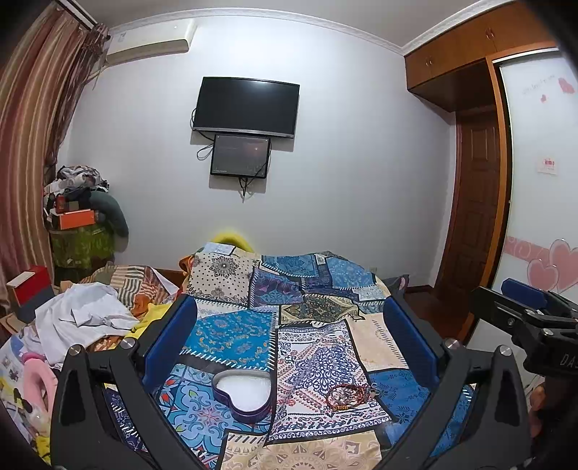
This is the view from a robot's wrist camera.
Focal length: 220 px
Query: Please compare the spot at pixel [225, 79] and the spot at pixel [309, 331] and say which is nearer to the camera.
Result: the spot at pixel [309, 331]
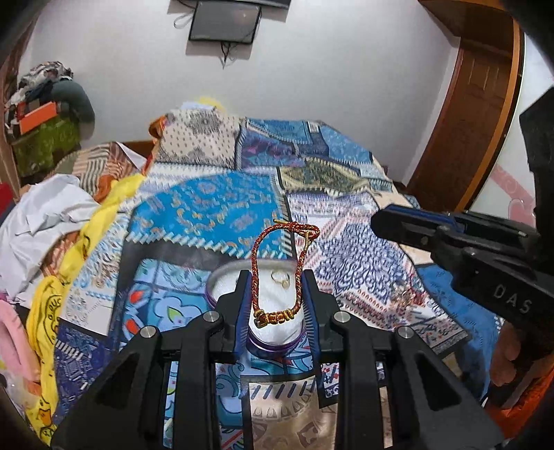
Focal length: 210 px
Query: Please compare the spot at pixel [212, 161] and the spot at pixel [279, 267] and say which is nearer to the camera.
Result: the spot at pixel [279, 267]
